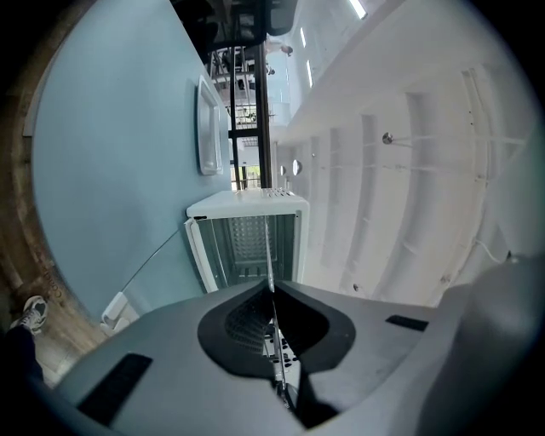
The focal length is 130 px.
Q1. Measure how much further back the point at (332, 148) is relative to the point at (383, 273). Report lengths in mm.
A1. 1416 mm

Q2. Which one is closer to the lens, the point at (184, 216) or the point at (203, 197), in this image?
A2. the point at (184, 216)

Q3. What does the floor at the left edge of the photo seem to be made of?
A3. Wood or wood-look planks

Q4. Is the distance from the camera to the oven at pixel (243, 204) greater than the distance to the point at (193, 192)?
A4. no

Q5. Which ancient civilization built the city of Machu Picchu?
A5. The Inca

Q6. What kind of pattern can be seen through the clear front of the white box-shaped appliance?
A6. A grid-like pattern

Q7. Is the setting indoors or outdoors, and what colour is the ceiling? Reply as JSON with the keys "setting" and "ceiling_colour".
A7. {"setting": "indoors", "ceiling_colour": "white"}

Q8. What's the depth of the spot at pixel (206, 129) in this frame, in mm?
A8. 370 mm

